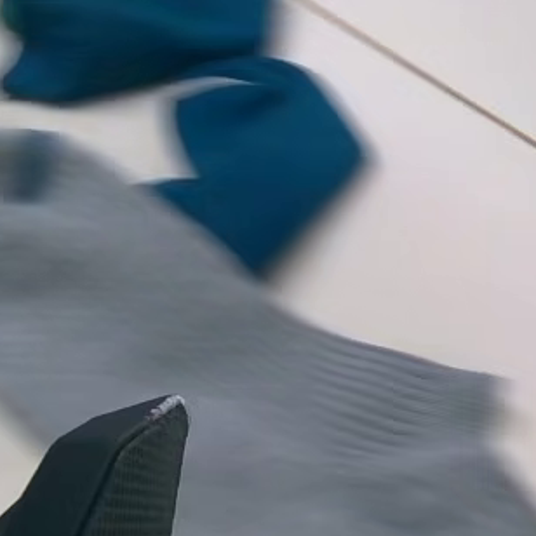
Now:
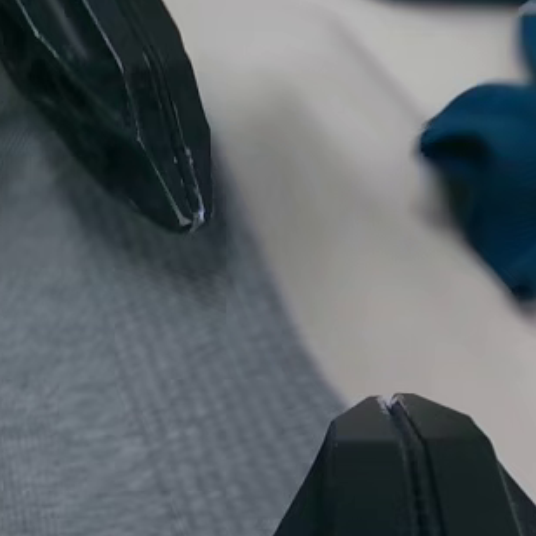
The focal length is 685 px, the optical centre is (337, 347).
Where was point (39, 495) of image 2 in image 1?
out of view
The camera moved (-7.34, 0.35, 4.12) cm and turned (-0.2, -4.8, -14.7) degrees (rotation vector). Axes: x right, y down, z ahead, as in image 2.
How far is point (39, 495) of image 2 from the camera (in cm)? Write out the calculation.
Same point in image 1: out of view, so can't triangulate
Estimated depth ≈ 10.7 cm
